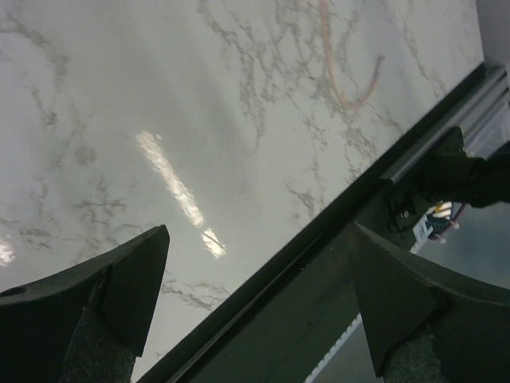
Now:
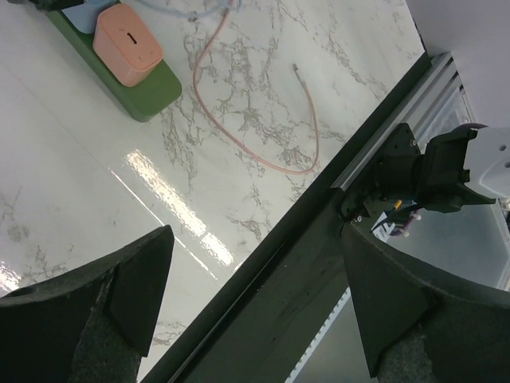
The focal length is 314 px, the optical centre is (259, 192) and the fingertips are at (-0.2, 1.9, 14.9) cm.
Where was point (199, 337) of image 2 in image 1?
[239, 309]
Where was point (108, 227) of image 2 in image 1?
[174, 169]
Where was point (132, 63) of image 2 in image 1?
out of view
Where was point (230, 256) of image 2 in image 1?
[283, 227]
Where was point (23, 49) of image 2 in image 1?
out of view
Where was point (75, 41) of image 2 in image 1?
out of view
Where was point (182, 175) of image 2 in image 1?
[252, 132]
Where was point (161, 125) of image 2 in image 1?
[240, 73]
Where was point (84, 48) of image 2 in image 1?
out of view
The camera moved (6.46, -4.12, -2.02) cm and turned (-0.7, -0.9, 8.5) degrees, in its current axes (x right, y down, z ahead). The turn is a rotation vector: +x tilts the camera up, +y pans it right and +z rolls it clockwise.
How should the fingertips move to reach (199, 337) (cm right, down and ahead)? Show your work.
Same point in image 1: (239, 309)
Lens distortion: small
Corrected for the turn = (239, 309) rotated by (0.7, 0.9, -8.5) degrees = (261, 306)
Parallax in x = 261 - 199 = 62 px
Pixels from centre = 261 - 259 = 2 px
Depth = (focal length × move right - pixels from centre × move ahead) / parallax = (314 × 6.46 - 2 × (-2.02)) / 62 = (2028.44 - (-4.04)) / 62 = 2032.48 / 62 = 32.8 cm
Right of the camera ≈ -6.3 cm
Down from the camera ≈ 15.3 cm
Offset = (right, down, depth) - fingertips = (-6.3, 15.3, 32.8) - (-0.2, 1.9, 14.9) = (-6.1, 13.4, 17.9) cm
Between the fingers? no
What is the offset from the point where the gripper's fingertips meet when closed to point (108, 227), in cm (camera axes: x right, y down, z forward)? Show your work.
Same point in image 1: (174, 169)
Lens distortion: small
Corrected for the turn = (174, 169) rotated by (0.7, 0.9, -8.5) degrees = (176, 178)
Parallax in x = 176 - 108 = 68 px
Pixels from centre = 176 - 259 = -83 px
Depth = (focal length × move right - pixels from centre × move ahead) / parallax = (314 × 6.46 - (-83) × (-2.02)) / 68 = (2028.44 - 167.66) / 68 = 1860.78 / 68 = 27.4 cm
Right of the camera = (x - centre x) × depth / focal length = (108 - 259) × 27.4 / 314 = -13.2 cm
Down from the camera = (y - centre y) × depth / focal length = (227 - 192) × 27.4 / 314 = 3.1 cm
Offset = (right, down, depth) - fingertips = (-13.2, 3.1, 27.4) - (-0.2, 1.9, 14.9) = (-13.0, 1.2, 12.5) cm
Between the fingers? no
